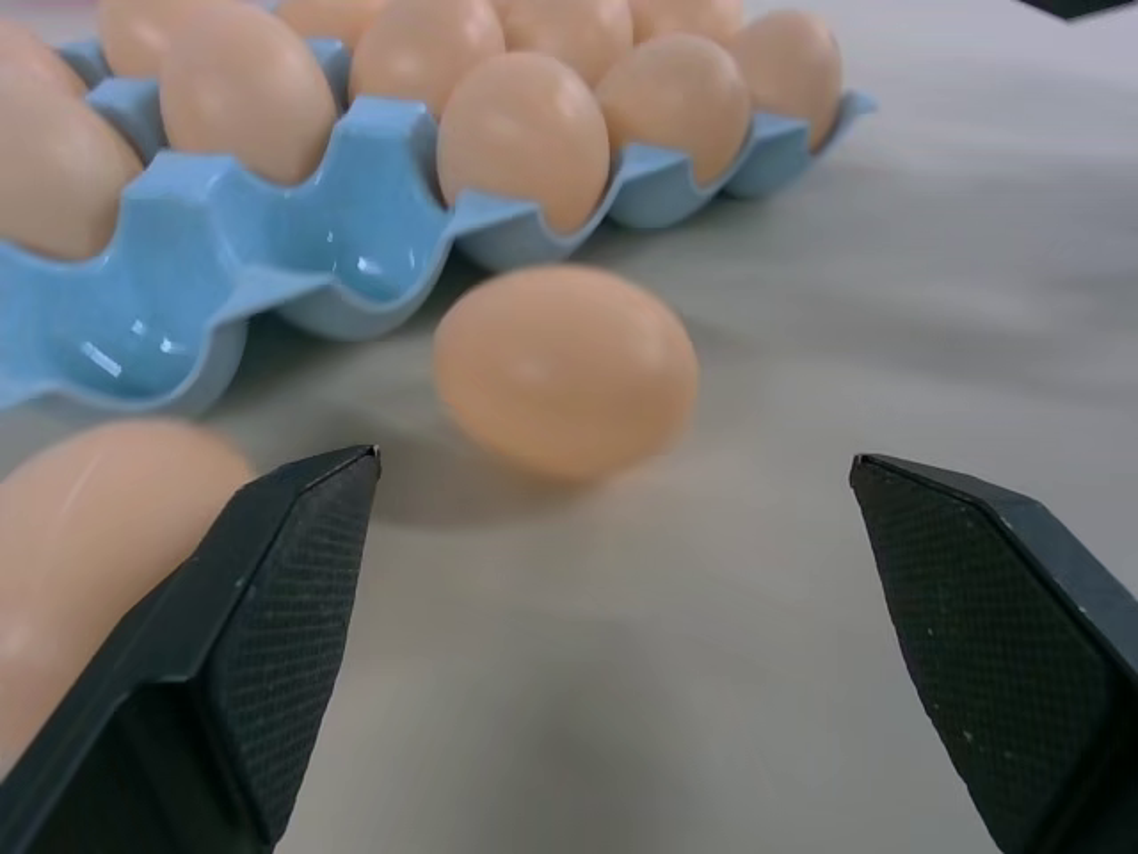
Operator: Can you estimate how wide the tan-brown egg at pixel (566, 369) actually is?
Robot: About 5 cm
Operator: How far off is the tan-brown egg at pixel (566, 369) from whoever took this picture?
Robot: About 13 cm
